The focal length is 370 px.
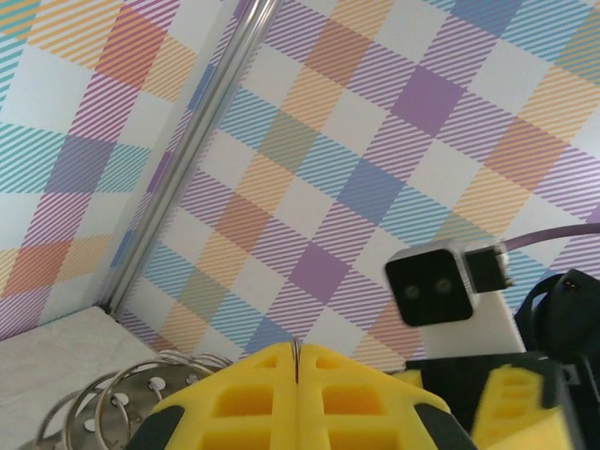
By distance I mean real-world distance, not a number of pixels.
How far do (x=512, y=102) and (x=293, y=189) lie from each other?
382 mm

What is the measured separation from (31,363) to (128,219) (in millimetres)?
276

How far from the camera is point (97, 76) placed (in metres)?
0.459

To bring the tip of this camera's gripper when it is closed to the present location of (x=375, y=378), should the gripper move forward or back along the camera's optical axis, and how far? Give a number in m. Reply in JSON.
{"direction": "back", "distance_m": 0.020}

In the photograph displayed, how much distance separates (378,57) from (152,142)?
1.349ft

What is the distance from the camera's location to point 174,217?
749 mm

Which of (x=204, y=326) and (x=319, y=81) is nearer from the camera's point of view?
(x=319, y=81)

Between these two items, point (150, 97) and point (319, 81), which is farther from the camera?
point (319, 81)

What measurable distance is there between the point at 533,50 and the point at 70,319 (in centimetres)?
89.5

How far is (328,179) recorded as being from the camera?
663 millimetres

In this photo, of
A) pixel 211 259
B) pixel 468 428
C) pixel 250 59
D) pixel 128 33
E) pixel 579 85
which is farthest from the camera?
pixel 211 259

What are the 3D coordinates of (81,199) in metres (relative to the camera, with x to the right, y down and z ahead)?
(-0.324, -0.041, 0.555)

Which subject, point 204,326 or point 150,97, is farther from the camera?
point 204,326

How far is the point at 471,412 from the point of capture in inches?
7.08

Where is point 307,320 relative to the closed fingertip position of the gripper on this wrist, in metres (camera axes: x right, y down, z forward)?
(0.024, 0.143, 0.606)

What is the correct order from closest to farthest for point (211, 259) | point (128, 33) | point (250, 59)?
point (128, 33) → point (250, 59) → point (211, 259)

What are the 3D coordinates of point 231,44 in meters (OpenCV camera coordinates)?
(-0.113, -0.323, 0.650)

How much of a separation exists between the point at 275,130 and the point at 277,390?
64.5cm

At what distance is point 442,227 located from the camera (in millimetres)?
621

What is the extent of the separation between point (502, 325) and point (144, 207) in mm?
670

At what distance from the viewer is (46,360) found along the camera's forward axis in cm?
56.5

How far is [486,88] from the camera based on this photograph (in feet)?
1.902

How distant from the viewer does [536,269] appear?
0.590 meters

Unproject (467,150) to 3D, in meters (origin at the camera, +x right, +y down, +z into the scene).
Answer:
(0.282, -0.124, 0.598)

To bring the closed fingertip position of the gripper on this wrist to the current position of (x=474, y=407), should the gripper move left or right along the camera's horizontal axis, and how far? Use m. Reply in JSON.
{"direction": "right", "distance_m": 0.088}

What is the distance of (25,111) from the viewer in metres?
0.405

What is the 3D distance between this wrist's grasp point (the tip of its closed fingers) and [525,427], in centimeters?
8.5
